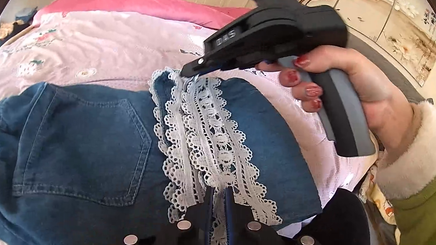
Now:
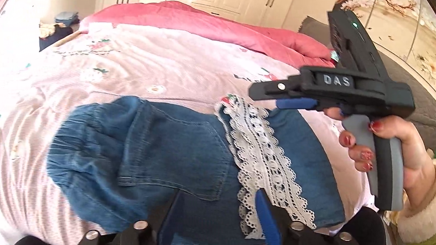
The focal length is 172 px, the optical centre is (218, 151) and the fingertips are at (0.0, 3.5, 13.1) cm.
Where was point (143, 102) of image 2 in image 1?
[44, 88]
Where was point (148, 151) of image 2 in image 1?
[43, 148]
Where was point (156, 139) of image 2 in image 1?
[58, 130]
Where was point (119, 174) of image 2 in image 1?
[13, 182]
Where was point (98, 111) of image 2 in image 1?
[2, 107]
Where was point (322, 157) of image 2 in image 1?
[286, 134]
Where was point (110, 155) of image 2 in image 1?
[8, 158]
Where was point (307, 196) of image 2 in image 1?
[268, 181]
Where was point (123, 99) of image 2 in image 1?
[31, 88]
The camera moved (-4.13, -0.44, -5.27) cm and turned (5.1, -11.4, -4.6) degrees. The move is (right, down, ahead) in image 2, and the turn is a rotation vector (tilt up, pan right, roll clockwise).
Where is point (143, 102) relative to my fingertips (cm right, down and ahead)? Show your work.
In image 1: (44, 88)
Lens distortion: too large to triangulate
Estimated depth ≈ 16.9 cm
Right of the camera ≈ -8.1 cm
Down from the camera ≈ -5.3 cm
Offset = (right, down, depth) - fingertips = (-8.1, -5.3, 16.9) - (0.0, 3.5, 13.1) = (-8.1, -8.8, 3.8) cm
Between the fingers? no
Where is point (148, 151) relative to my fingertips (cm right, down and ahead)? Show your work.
In image 1: (43, 148)
Lens distortion: too large to triangulate
Estimated depth ≈ 15.1 cm
Right of the camera ≈ -6.5 cm
Down from the camera ≈ 0.0 cm
Offset = (right, down, depth) - fingertips = (-6.5, 0.0, 15.1) - (0.0, 3.5, 13.1) = (-6.5, -3.5, 2.0) cm
Between the fingers? no
